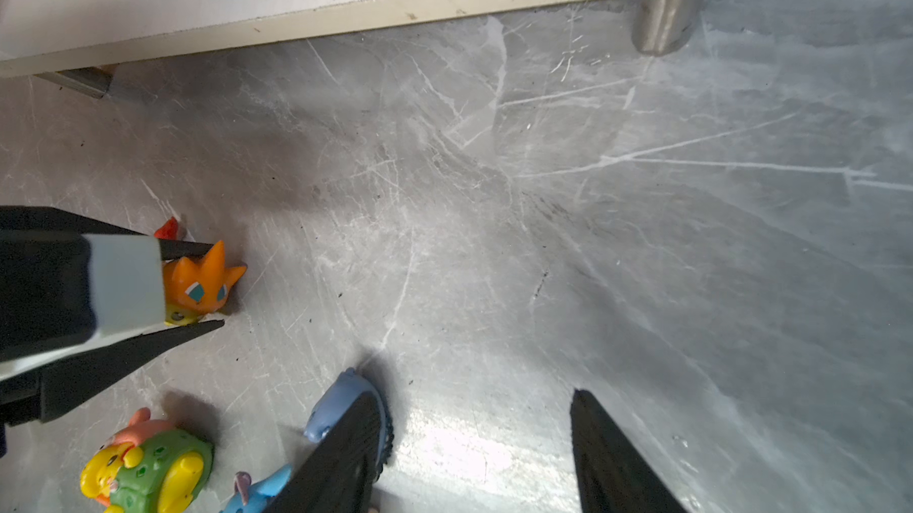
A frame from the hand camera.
Is it a move to the right to line the TCP up with the blue toy at pixel (352, 384)?
no
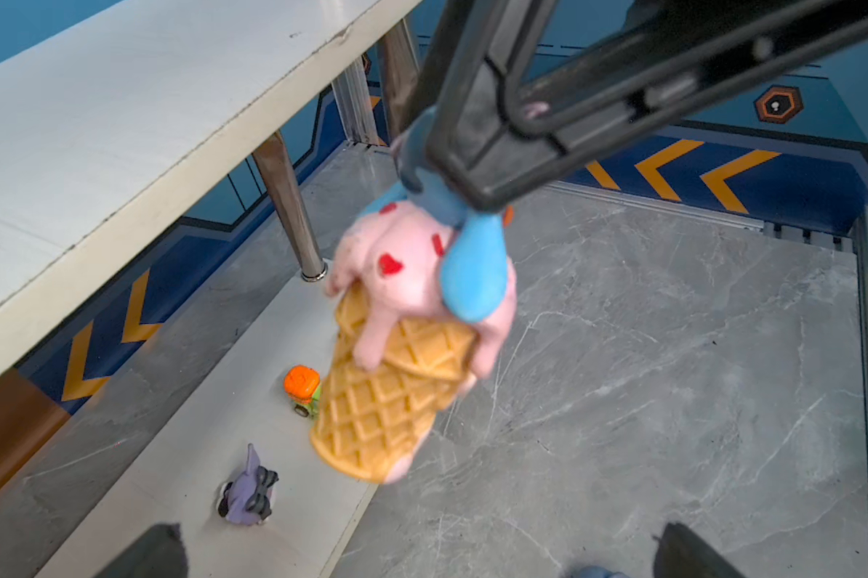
Is it a move to the right to line the TCP up with the purple horned toy at pixel (244, 497)?
no
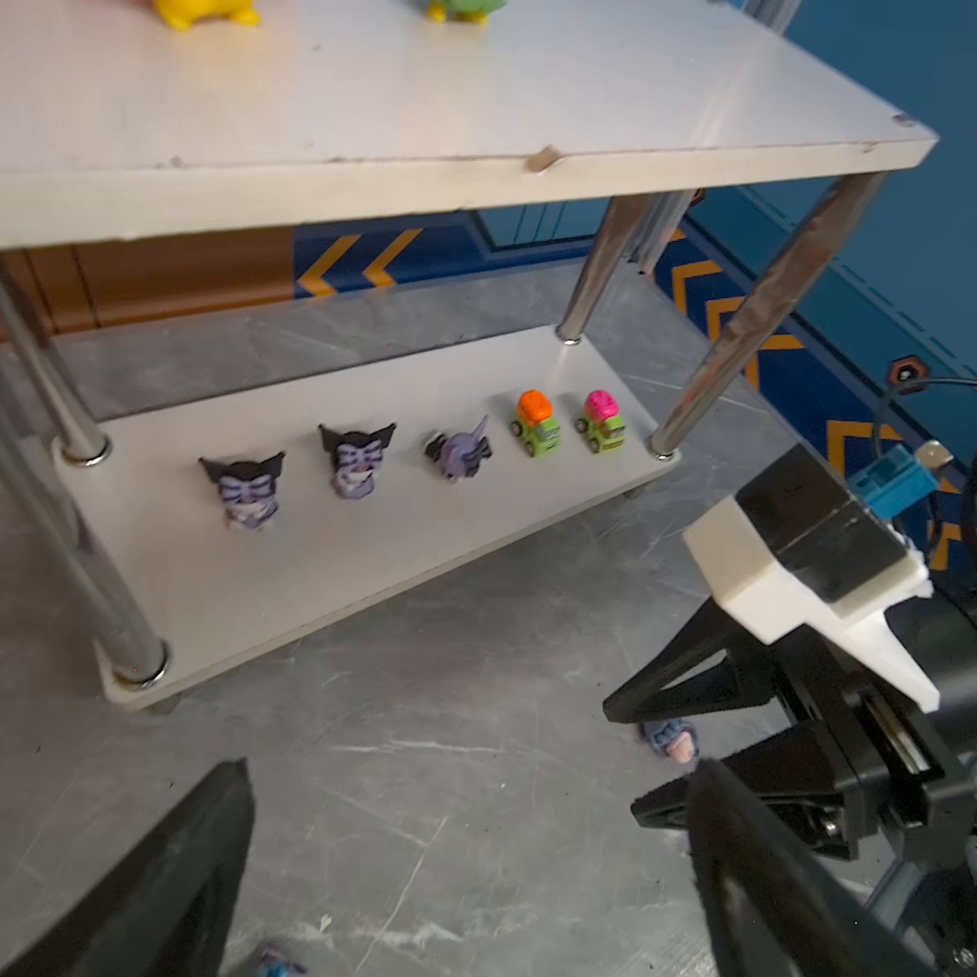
Is it a move to the right to line the TCP up with the top shelf board at pixel (53, 124)?
no
